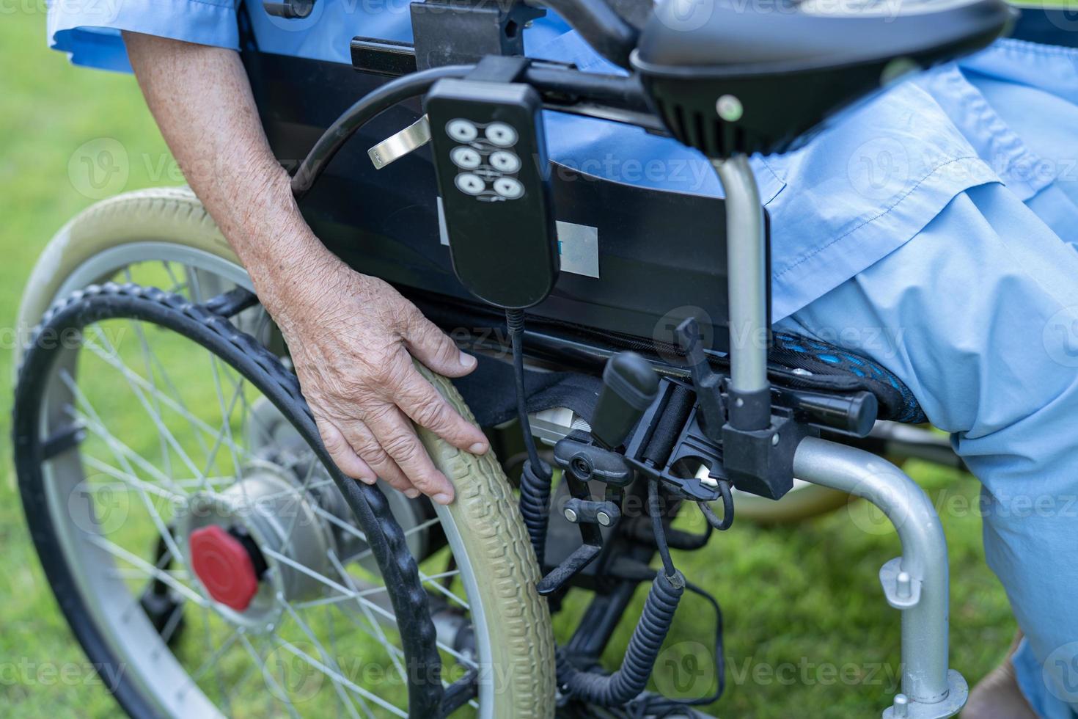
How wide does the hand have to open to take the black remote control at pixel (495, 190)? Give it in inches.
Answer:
2.5 in
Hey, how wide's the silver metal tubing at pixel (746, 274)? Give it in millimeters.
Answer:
21 mm
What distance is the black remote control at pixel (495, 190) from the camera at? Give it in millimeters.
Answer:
947 mm
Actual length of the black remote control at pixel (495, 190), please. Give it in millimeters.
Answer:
138 mm
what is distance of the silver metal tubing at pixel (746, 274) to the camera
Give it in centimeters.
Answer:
91.4 cm
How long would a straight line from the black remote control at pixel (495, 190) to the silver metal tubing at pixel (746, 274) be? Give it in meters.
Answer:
0.156 m
